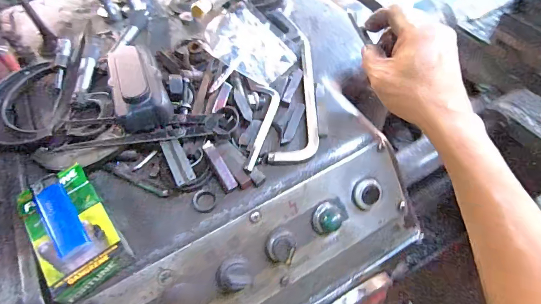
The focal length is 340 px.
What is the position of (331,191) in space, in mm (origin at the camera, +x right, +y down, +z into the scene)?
(58, 38, 323)

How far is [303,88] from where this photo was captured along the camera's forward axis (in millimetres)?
367

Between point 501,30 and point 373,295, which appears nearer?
point 373,295

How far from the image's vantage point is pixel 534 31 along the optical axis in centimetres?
69.8

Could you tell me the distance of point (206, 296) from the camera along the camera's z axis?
0.290 m

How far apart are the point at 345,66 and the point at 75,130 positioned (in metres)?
0.306

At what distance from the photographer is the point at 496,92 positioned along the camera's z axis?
2.663 ft

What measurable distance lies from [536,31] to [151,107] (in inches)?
31.27

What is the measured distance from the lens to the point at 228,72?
0.366 meters

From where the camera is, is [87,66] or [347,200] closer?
[347,200]

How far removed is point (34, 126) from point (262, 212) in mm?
250

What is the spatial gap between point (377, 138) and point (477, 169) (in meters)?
0.098

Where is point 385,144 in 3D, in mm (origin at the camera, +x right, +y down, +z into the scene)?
(118, -8, 343)

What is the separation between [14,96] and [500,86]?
0.936m

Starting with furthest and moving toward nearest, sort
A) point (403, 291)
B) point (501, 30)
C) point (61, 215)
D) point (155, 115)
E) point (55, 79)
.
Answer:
point (403, 291) > point (501, 30) > point (55, 79) > point (155, 115) > point (61, 215)

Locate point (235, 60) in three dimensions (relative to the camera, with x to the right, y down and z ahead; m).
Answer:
(-0.039, -0.103, 0.377)

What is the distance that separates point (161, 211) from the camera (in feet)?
0.963

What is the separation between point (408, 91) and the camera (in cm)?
29.0

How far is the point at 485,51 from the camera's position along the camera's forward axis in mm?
791

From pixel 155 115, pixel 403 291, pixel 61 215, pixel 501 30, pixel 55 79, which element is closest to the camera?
pixel 61 215

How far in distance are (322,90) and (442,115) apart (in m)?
0.130

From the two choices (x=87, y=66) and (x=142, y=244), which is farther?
(x=87, y=66)

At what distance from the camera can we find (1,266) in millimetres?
266
